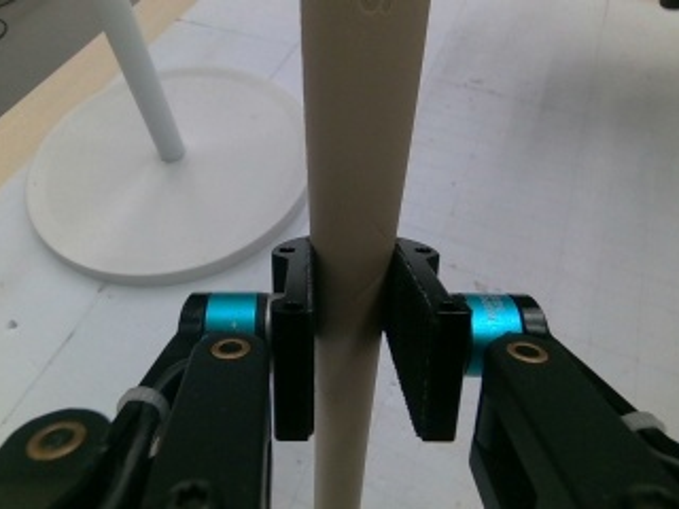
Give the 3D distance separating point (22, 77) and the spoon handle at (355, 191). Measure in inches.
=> 69.5 inches
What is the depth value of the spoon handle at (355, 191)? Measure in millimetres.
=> 84 millimetres
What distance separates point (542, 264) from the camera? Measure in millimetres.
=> 297 millimetres
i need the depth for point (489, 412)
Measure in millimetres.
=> 71 millimetres
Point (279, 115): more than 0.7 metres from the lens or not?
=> no
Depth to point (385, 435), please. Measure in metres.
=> 0.236 metres
